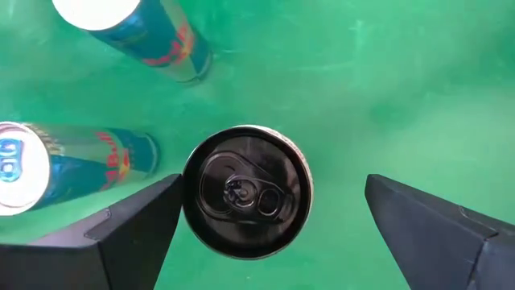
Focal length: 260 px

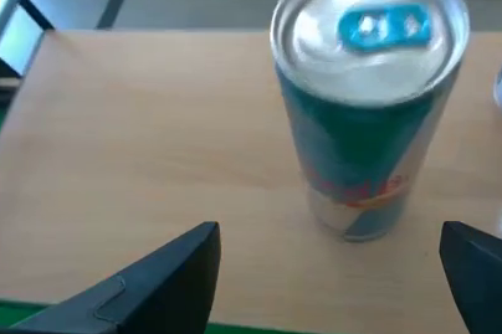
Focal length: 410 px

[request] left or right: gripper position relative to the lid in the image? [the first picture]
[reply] Right
